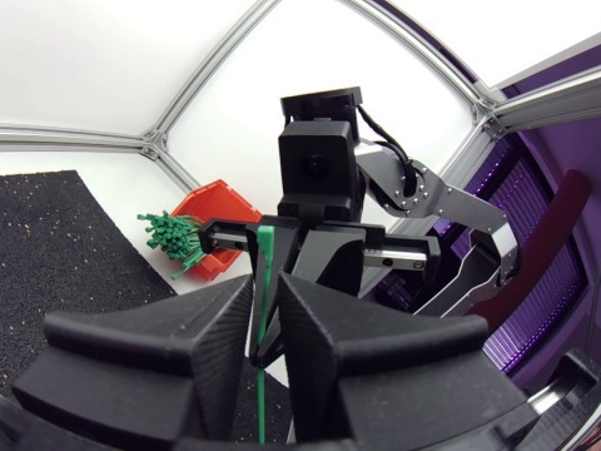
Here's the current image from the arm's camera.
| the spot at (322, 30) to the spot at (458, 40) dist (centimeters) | 38.4 |
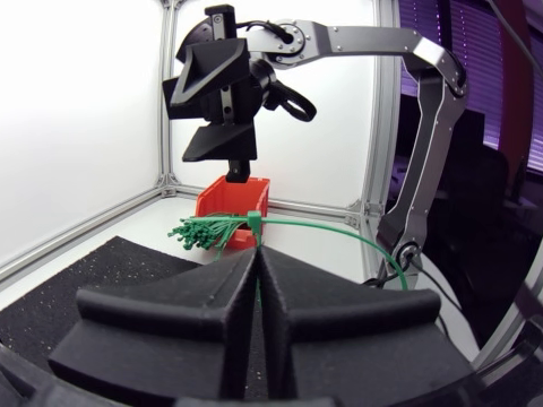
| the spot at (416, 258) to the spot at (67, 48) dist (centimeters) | 86.2 |
